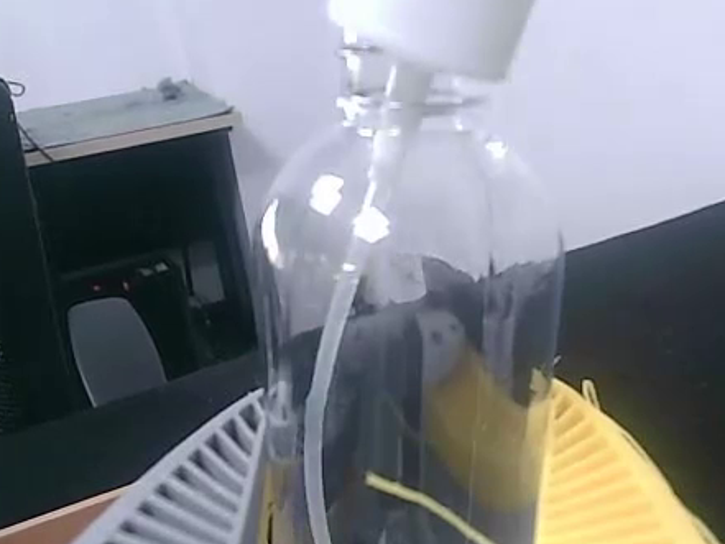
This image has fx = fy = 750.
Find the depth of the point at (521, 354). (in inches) Along the camera's viewing axis, the point at (521, 354) is 3.8 in out.
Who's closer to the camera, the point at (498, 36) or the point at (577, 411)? When the point at (498, 36) and the point at (577, 411) are compared by distance to the camera, the closer is the point at (498, 36).
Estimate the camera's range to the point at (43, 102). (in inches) From the viewpoint of this photo, the point at (43, 102) is 63.8 in away.
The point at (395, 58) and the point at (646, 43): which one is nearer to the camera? Between the point at (395, 58) and the point at (646, 43), the lens is nearest to the point at (395, 58).
